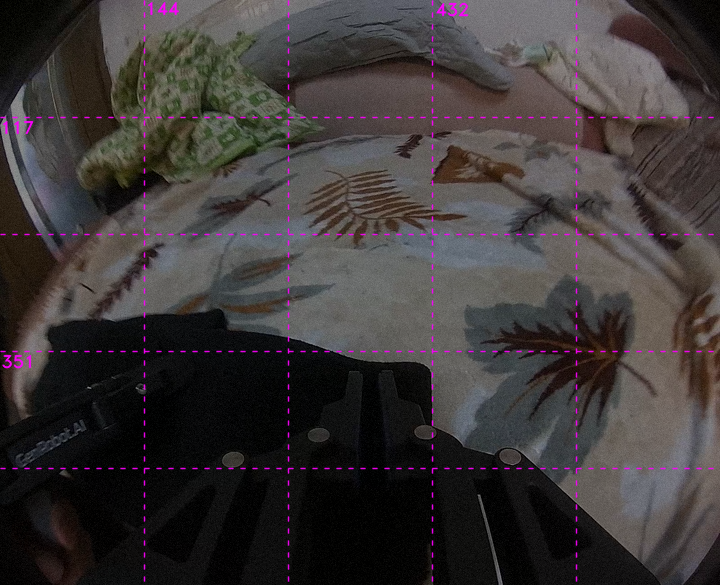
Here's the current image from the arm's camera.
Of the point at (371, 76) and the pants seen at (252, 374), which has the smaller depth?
The pants seen at (252, 374).
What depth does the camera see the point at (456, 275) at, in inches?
Around 7.7 inches.
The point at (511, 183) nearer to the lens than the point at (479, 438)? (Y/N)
N.
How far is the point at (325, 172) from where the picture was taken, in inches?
Around 13.5 inches.
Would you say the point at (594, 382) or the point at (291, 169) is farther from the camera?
The point at (291, 169).
